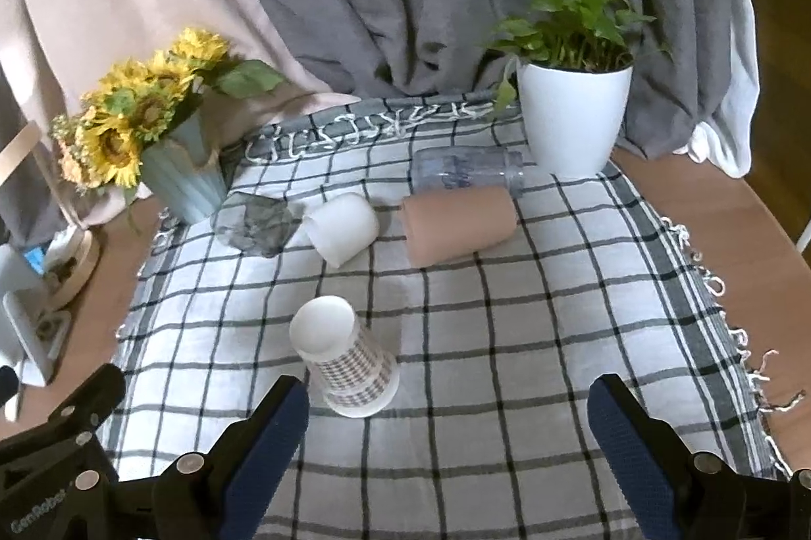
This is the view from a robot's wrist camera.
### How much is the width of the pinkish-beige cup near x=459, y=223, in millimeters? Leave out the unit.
65

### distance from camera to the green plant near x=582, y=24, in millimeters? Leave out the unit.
353

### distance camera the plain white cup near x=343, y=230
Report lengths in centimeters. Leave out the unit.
40.2

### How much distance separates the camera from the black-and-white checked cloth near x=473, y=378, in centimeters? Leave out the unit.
33.6

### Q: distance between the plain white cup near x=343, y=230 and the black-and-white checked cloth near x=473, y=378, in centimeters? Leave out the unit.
19.6

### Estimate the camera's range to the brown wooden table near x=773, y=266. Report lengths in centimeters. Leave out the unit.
36.7

